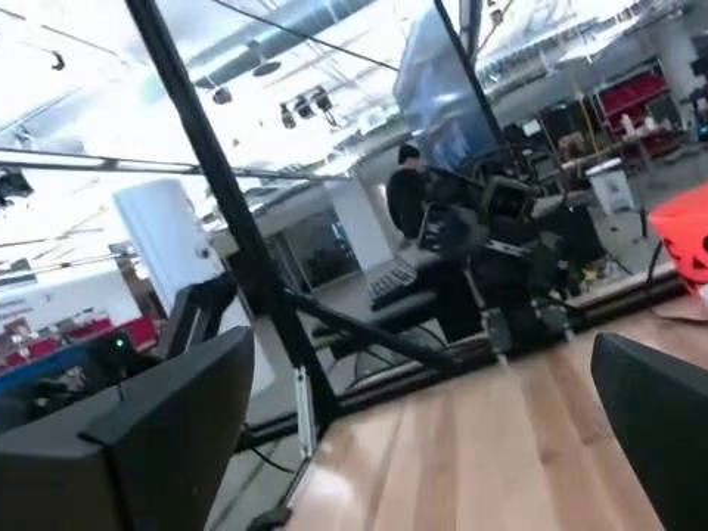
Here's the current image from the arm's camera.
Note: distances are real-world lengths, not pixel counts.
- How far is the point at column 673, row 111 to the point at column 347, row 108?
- Approximately 3.40 m.
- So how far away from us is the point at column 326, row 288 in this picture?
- Approximately 5.43 m.
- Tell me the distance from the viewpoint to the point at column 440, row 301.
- Approximately 1.16 m.
